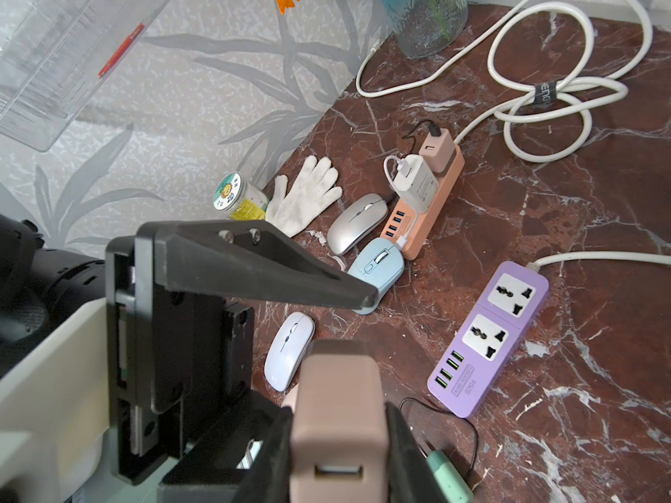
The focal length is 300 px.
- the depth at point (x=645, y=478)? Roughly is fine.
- 0.25m
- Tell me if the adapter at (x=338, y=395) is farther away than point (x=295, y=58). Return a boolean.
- false
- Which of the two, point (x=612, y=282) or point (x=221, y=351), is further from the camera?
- point (x=612, y=282)
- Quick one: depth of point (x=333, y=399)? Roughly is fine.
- 0.08m
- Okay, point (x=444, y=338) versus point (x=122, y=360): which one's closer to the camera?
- point (x=122, y=360)
